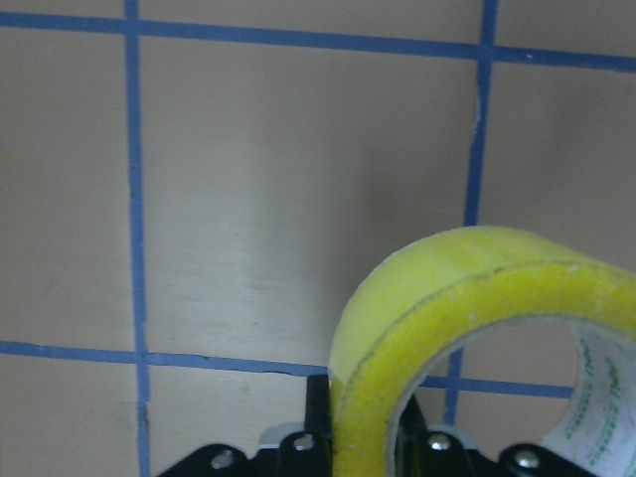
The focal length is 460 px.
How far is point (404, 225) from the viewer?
335 millimetres

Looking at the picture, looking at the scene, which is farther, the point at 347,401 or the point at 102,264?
the point at 102,264

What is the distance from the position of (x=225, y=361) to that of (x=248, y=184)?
0.139m

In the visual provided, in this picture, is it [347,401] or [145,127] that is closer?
[347,401]

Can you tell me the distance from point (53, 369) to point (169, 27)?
0.903 feet

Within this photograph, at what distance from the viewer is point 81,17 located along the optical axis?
0.316 metres

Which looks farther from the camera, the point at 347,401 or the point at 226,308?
the point at 226,308

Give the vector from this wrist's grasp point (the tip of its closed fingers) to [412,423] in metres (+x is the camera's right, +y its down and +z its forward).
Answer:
(0.013, -0.007, -0.035)

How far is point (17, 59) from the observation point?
1.056 feet

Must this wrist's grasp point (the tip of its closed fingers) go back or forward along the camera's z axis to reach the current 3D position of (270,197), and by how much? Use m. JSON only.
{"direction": "forward", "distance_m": 0.174}

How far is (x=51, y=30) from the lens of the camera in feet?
1.043

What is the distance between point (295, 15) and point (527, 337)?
0.938 ft

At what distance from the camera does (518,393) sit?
0.356 meters

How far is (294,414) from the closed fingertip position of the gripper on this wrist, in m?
0.223

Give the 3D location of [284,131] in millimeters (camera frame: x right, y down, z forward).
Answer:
(-25, -77, 326)

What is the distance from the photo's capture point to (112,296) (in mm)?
352

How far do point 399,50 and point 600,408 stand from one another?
0.798 feet

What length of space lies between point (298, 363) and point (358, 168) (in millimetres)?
156

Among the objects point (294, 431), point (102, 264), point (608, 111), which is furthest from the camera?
point (102, 264)

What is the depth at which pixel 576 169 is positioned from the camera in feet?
1.063

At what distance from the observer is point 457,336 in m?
0.121

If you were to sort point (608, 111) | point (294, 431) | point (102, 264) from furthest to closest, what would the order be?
point (102, 264)
point (608, 111)
point (294, 431)

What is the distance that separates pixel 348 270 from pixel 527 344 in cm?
14.7

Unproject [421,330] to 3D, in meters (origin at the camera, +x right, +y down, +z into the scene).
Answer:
(0.027, 0.024, 0.122)

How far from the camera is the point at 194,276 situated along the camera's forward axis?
1.139 feet

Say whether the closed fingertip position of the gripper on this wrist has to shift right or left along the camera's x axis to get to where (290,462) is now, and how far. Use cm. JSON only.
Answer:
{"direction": "left", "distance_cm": 1.9}

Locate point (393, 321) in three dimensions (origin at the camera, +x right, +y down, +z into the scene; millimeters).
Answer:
(20, 22, 125)
